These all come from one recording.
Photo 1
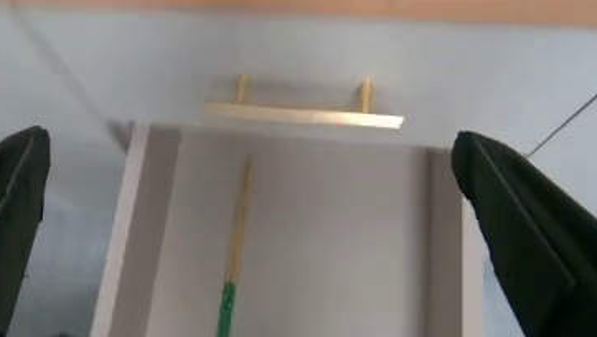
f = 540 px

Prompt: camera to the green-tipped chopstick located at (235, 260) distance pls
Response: The z-distance from the camera to the green-tipped chopstick located at (235, 260) is 64.9 centimetres.

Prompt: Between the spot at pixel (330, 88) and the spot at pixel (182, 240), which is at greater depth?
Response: Between the spot at pixel (330, 88) and the spot at pixel (182, 240), the one lying at greater depth is the spot at pixel (182, 240).

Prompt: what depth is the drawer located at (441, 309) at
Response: The camera sees the drawer located at (441, 309) at a depth of 59.9 centimetres.

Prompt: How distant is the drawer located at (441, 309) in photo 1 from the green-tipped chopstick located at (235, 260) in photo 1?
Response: The green-tipped chopstick located at (235, 260) in photo 1 and the drawer located at (441, 309) in photo 1 sit about 23.3 centimetres from each other.

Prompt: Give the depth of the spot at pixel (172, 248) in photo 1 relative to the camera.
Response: From the lens, the spot at pixel (172, 248) in photo 1 is about 65.2 centimetres away.

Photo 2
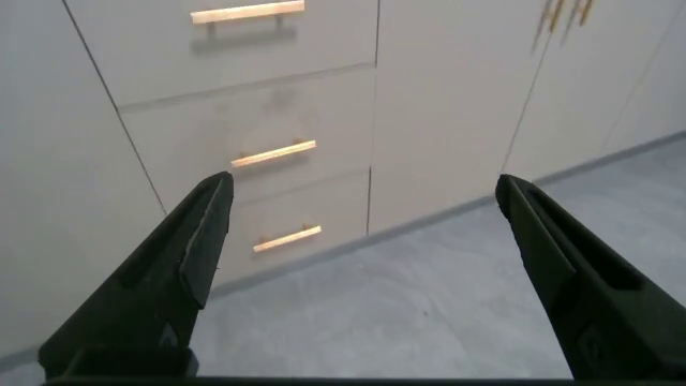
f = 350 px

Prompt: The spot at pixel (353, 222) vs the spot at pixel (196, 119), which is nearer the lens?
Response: When the spot at pixel (353, 222) and the spot at pixel (196, 119) are compared by distance to the camera, the closer is the spot at pixel (196, 119).

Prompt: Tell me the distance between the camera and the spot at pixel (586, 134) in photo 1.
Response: The spot at pixel (586, 134) in photo 1 sits 41.2 centimetres from the camera.

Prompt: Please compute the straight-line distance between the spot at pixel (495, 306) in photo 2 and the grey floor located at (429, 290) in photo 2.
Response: Measured in 3D, the distance from the spot at pixel (495, 306) in photo 2 to the grey floor located at (429, 290) in photo 2 is 17.4 centimetres.

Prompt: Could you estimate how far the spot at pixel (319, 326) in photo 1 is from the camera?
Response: Seen from the camera, the spot at pixel (319, 326) in photo 1 lies at a depth of 62.8 centimetres.

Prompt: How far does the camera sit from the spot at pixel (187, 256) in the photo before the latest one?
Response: Seen from the camera, the spot at pixel (187, 256) in the photo before the latest one lies at a depth of 65.0 centimetres.

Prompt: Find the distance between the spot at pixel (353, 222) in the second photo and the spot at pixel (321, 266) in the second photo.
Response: A straight line from the spot at pixel (353, 222) in the second photo to the spot at pixel (321, 266) in the second photo would be 15.6 centimetres long.

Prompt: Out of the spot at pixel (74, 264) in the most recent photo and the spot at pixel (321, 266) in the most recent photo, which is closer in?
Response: In the depth comparison of the spot at pixel (74, 264) in the most recent photo and the spot at pixel (321, 266) in the most recent photo, the closer one is the spot at pixel (74, 264) in the most recent photo.

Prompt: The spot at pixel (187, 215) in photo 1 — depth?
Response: The camera depth at the spot at pixel (187, 215) in photo 1 is 66.6 centimetres.

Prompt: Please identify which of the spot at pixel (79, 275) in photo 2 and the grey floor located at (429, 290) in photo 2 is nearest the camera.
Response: In the comparison between the spot at pixel (79, 275) in photo 2 and the grey floor located at (429, 290) in photo 2, the closer to the camera is the spot at pixel (79, 275) in photo 2.

